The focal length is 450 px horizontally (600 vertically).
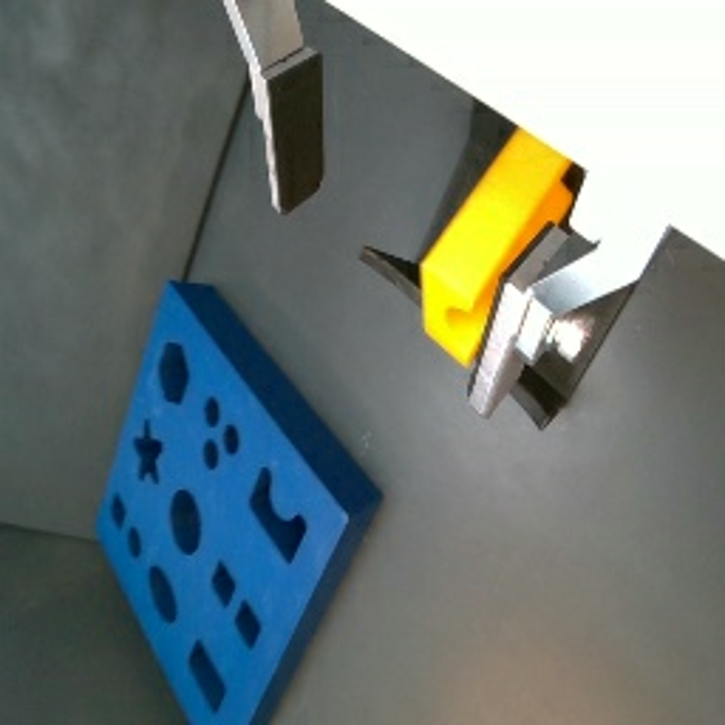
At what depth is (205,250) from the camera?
43.1 cm

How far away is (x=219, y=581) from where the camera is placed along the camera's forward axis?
0.371 metres

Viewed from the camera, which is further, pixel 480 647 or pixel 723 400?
pixel 480 647

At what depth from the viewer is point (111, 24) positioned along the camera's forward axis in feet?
1.163

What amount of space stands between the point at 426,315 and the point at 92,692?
1.484 ft

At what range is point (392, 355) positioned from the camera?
32.8cm

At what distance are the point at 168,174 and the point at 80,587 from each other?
14.19 inches

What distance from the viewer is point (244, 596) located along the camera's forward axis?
0.346 meters

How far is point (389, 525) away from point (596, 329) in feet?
0.570

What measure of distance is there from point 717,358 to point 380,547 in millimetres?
227

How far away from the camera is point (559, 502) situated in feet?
0.885

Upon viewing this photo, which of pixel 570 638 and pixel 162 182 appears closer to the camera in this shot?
pixel 570 638

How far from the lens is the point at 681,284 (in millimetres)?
235

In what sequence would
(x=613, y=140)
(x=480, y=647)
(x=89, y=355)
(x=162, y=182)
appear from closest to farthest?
(x=613, y=140) → (x=480, y=647) → (x=162, y=182) → (x=89, y=355)

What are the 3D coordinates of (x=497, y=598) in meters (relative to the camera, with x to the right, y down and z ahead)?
(0.094, 0.116, 0.292)

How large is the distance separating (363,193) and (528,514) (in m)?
0.205

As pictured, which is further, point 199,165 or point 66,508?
point 66,508

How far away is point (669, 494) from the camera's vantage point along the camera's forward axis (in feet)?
0.786

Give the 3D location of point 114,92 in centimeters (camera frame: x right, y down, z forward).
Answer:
(-20.3, -17.4, 37.2)

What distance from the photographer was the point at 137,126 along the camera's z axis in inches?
15.09

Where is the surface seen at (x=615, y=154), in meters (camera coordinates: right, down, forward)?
(0.039, -0.024, 0.066)

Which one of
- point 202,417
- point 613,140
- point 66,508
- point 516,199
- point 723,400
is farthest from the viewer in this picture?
point 66,508

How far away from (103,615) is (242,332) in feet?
1.003
